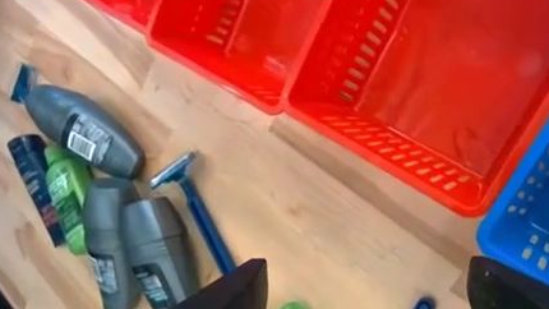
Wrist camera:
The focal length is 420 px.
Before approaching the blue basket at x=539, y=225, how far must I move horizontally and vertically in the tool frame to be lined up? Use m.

It's 0.091 metres to the right and 0.024 metres down.

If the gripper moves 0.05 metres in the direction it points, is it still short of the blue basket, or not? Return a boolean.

true

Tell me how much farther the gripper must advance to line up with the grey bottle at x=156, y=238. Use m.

0.163 metres along the approach axis.

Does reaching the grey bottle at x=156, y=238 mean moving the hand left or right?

The grey bottle at x=156, y=238? left.

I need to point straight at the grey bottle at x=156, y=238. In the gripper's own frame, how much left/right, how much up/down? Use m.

In the gripper's frame, pointing the fingers straight at the grey bottle at x=156, y=238 calls for a shift of 0.135 metres to the left and 0.062 metres down.

